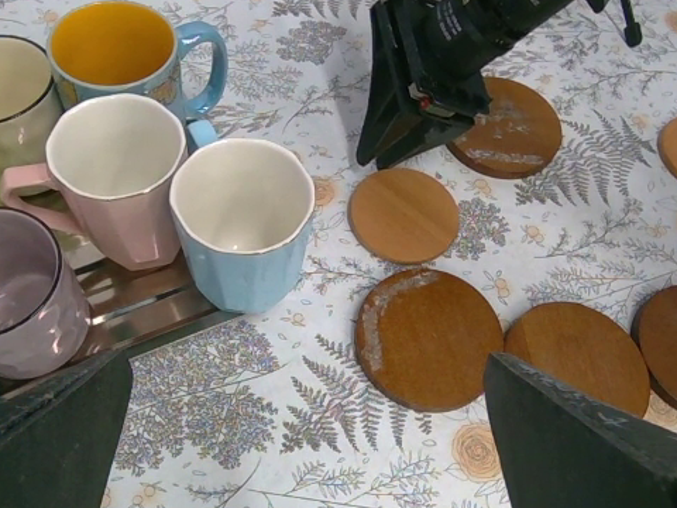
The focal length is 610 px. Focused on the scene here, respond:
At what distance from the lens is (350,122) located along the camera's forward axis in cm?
54.9

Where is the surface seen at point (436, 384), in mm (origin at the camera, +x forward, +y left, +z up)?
(426, -69, -92)

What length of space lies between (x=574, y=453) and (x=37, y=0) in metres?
0.645

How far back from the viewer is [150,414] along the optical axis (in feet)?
1.319

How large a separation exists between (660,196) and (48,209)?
0.502m

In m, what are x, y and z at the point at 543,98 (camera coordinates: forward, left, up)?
(0.590, -0.194, 0.147)

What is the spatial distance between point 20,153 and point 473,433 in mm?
373

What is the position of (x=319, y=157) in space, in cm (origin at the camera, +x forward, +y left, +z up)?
(52.6, 1.7, 8.2)

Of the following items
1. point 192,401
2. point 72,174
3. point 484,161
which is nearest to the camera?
point 72,174

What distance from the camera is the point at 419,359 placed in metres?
0.434

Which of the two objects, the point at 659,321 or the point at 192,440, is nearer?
the point at 192,440

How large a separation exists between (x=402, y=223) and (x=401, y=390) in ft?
0.455

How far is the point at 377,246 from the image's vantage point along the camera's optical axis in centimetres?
47.9

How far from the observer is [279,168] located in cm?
37.3

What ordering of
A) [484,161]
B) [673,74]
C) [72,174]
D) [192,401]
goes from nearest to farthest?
[72,174], [192,401], [484,161], [673,74]

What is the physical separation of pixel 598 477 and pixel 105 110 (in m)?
0.373

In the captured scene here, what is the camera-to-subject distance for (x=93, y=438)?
12.0 centimetres

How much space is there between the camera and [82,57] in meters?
0.429

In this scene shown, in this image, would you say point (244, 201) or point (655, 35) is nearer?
point (244, 201)

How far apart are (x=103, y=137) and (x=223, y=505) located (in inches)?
9.94

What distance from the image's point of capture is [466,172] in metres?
0.535

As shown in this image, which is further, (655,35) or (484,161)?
(655,35)

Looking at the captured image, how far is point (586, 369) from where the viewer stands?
44.3 cm
